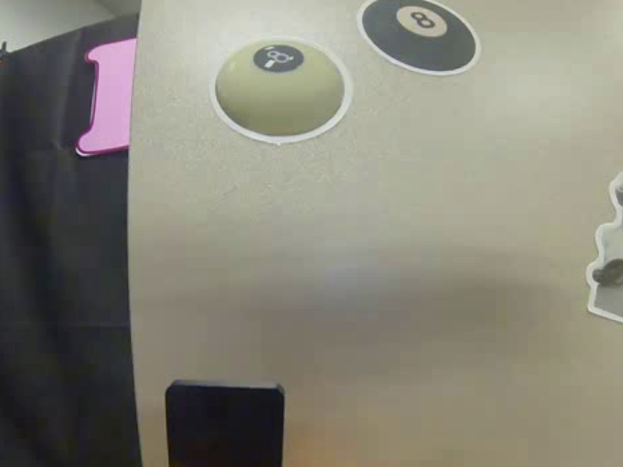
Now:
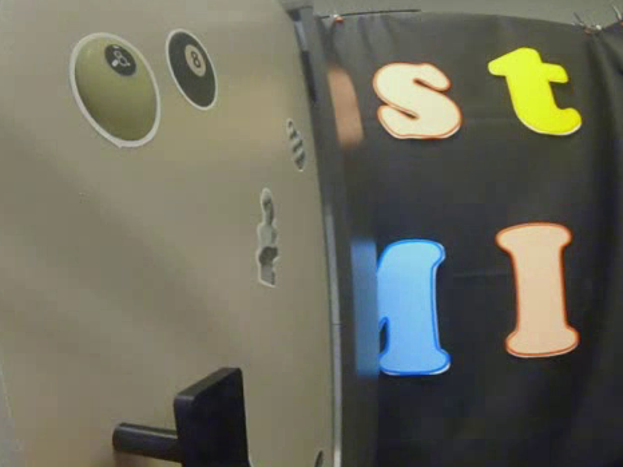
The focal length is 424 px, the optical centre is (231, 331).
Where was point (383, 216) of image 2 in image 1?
hidden
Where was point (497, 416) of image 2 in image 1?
hidden
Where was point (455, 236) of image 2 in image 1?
hidden
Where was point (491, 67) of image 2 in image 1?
hidden
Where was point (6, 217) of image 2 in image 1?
moved
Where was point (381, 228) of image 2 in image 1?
hidden
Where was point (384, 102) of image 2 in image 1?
hidden
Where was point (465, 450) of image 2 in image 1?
out of view
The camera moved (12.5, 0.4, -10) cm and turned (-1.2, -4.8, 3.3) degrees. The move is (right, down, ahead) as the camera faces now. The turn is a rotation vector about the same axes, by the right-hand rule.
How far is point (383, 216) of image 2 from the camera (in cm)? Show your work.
Match in image 1: hidden, so can't triangulate
Estimated depth ≈ 80.6 cm
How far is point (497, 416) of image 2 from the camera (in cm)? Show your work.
Match in image 1: hidden, so can't triangulate
Estimated depth ≈ 77.2 cm
